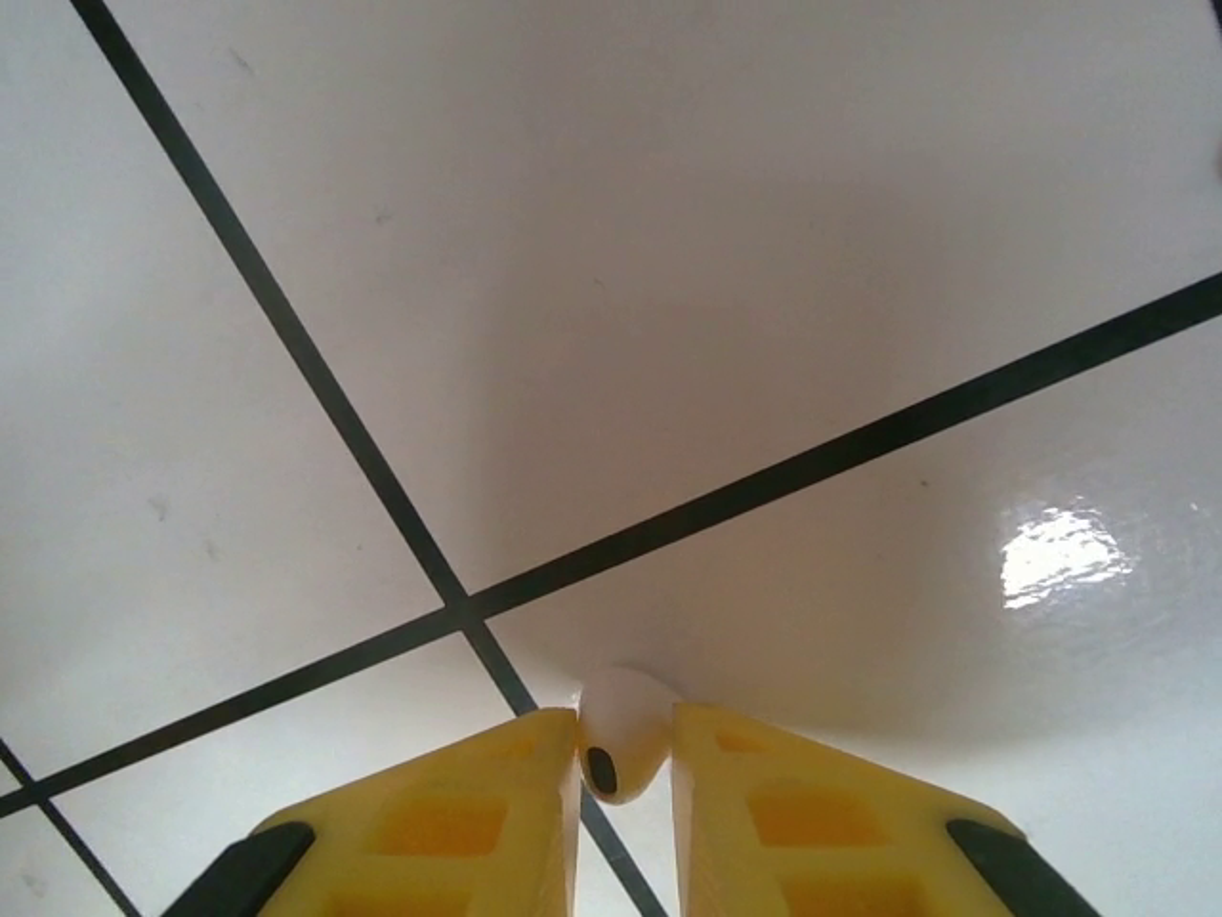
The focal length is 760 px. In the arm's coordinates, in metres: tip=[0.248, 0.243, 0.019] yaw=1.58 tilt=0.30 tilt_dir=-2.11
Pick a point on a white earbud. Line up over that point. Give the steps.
White earbud: at (623, 723)
Spot straight below the gripper: (627, 744)
Error right in the picture ≈ -0.001 m
Error up in the picture ≈ 0.001 m
Picture right, in the arm's axes = (cos(yaw), sin(yaw)) = (cos(1.58), sin(1.58)) = (-0.009, 1.000)
Picture up, in the arm's axes = (-sin(yaw), cos(yaw)) = (-1.000, -0.009)
Move = error right * picture right + error up * picture up = -0.001 * (-0.009, 1.000) + 0.001 * (-1.000, -0.009) = (-0.001, -0.001) m
New position = tip + move = (0.248, 0.243) + (-0.001, -0.001) = (0.247, 0.242) m
Length of the move = sqrt((-0.001)^2 + (-0.001)^2) = 0.001 m
Lined up already (within 0.02 m)? 0.001 < 0.02, so yes
